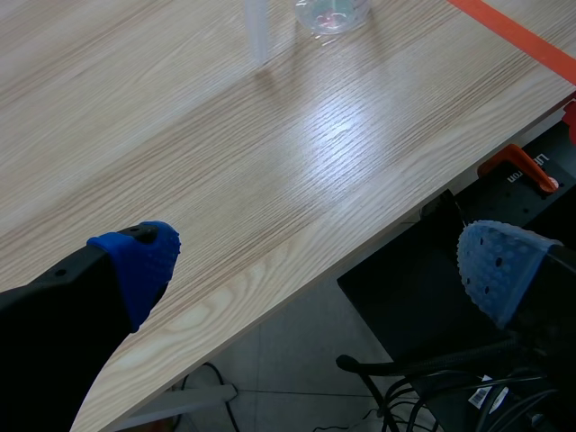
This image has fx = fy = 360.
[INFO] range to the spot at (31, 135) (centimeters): 37
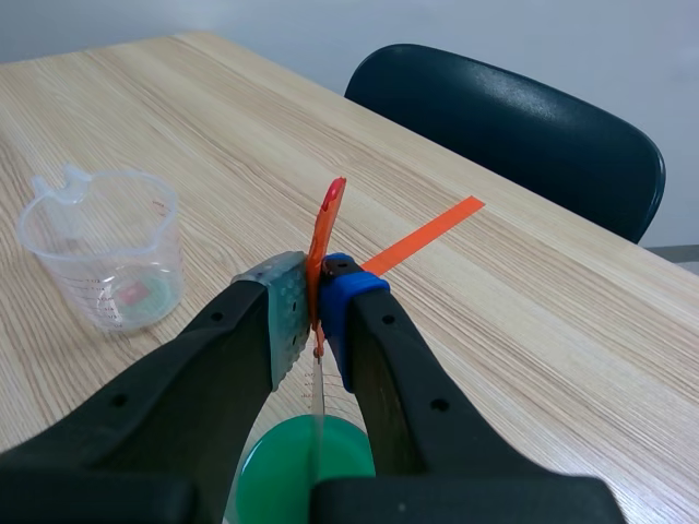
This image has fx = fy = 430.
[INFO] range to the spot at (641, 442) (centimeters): 27
